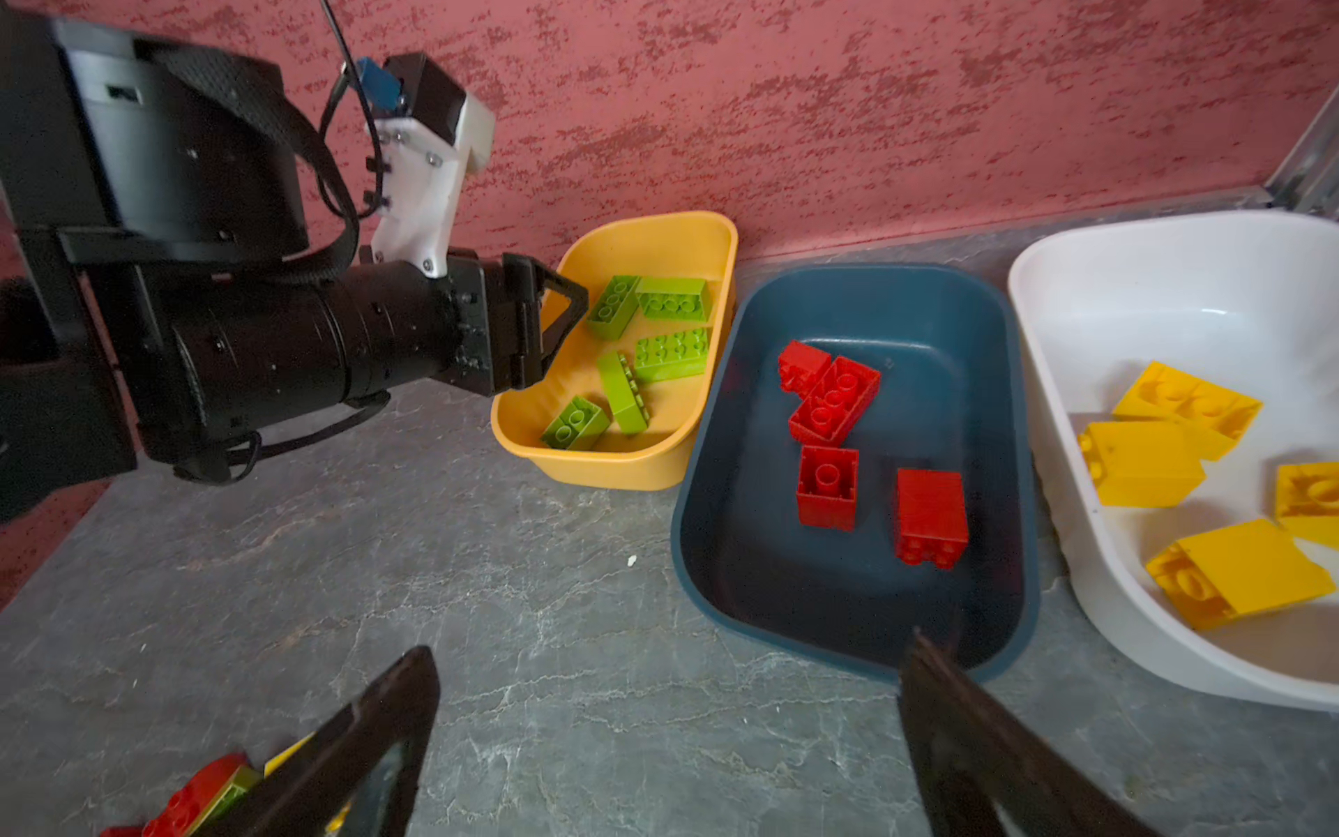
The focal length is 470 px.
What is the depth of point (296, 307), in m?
0.184
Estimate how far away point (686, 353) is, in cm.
38.7
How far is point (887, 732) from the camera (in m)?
0.234
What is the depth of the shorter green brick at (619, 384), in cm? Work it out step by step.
Actual size ~ 6.8 cm
Edge pixels: (607, 353), (637, 432)
Size in pixels = sqrt((637 - 607)**2 + (432 - 353)**2) = 85 px
Depth = focal length * actual size / size in pixels = 470 * 6.8 / 85 = 37.6 cm
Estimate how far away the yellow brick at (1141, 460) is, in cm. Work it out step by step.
Actual size ~ 4.2 cm
Edge pixels: (1141, 422), (1142, 507)
Size in pixels = sqrt((1142 - 1141)**2 + (507 - 422)**2) = 85 px
Depth = focal length * actual size / size in pixels = 470 * 4.2 / 85 = 23.2 cm
